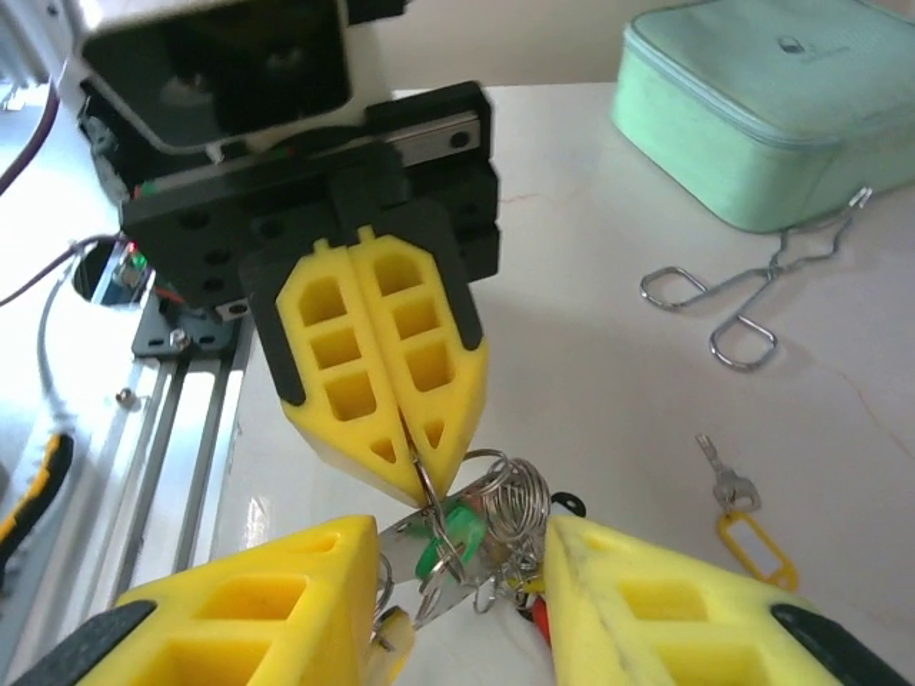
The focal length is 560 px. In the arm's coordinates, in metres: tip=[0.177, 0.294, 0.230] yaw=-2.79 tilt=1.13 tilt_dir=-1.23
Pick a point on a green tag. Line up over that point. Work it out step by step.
Green tag: at (461, 532)
Going straight down, the gripper lands: below the picture
Offset right in the picture ≈ 0.001 m
Offset up in the picture ≈ 0.015 m
Picture right, in the arm's axes = (cos(yaw), sin(yaw)) = (cos(-2.79), sin(-2.79)) = (-0.939, -0.344)
Picture up, in the arm's axes = (-sin(yaw), cos(yaw)) = (0.344, -0.939)
Move = offset right × picture right + offset up × picture up = 0.001 × (-0.939, -0.344) + 0.015 × (0.344, -0.939) = (0.004, -0.014) m
Target = tip + move = (0.177, 0.294) + (0.004, -0.014) = (0.181, 0.280) m
Length of the move = √(0.004² + (-0.014)²) = 0.015 m
Lined up before the move (within 0.02 m)? 0.015 < 0.02, so yes
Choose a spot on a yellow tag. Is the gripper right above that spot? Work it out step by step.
Yellow tag: at (741, 518)
Going straight down, the gripper lands: below the picture
Offset right in the picture ≈ 0.165 m
Offset up in the picture ≈ 0.089 m
Picture right, in the arm's axes = (cos(yaw), sin(yaw)) = (cos(-2.79), sin(-2.79)) = (-0.939, -0.344)
Picture up, in the arm's axes = (-sin(yaw), cos(yaw)) = (0.344, -0.939)
Move = offset right × picture right + offset up × picture up = 0.165 × (-0.939, -0.344) + 0.089 × (0.344, -0.939) = (-0.124, -0.140) m
Target = tip + move = (0.177, 0.294) + (-0.124, -0.140) = (0.053, 0.154) m
Length of the move = √((-0.124)² + (-0.140)²) = 0.187 m
Lined up (within 0.02 m)? 0.187 ≥ 0.02, so no
